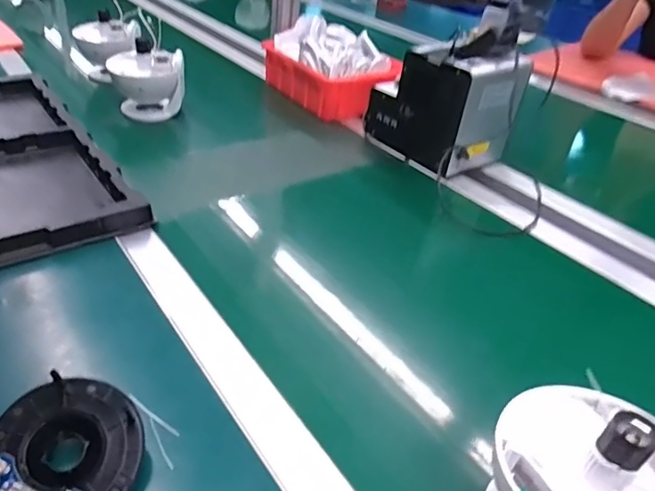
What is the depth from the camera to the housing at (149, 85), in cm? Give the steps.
Edges: (144, 37), (144, 122)
Real size parallel to the image plane: about 13.7 cm
Size in pixels = 122 - 37 = 85 px
Focal length: about 510 px
Depth = focal length * real size / size in pixels = 510 * 13.7 / 85 = 82.2 cm
